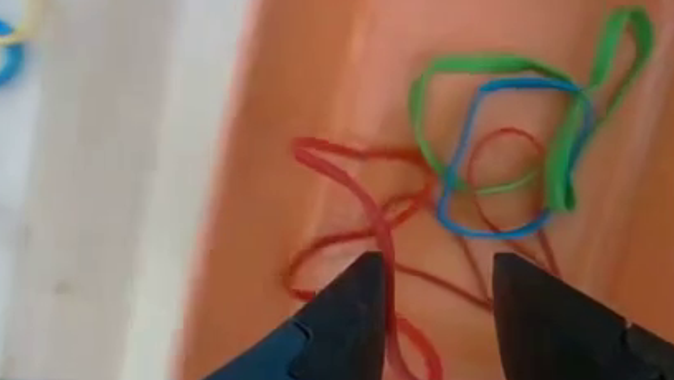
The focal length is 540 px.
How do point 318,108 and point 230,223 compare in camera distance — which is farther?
point 318,108

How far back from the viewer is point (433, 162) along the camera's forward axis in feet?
0.64

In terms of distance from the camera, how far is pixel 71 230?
21.9 cm

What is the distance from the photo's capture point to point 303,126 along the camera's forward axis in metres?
0.18

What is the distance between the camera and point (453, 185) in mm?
196

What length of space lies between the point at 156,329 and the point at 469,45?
16.5 centimetres

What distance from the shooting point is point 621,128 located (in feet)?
0.62

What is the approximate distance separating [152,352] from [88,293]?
3.5 cm

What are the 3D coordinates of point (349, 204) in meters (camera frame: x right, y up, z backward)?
(0.005, -0.005, -0.201)

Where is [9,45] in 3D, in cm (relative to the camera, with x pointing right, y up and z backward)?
(-12.6, 5.6, -21.3)

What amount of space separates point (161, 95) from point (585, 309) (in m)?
0.18

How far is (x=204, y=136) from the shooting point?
0.688ft

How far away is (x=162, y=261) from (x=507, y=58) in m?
0.15

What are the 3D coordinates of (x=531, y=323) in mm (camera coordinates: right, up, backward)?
(30, -21, -81)

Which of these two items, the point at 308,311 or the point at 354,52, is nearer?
the point at 308,311

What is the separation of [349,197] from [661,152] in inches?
4.45

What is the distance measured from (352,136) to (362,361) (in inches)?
5.17

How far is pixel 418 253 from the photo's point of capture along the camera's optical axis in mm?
201

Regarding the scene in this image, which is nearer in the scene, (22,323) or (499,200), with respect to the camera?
(499,200)

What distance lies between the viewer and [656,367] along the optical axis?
5.9 centimetres

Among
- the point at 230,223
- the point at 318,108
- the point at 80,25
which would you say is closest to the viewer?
the point at 230,223

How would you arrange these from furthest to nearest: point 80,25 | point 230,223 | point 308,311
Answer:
point 80,25 → point 230,223 → point 308,311

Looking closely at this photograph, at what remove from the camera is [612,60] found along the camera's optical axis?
0.18 metres
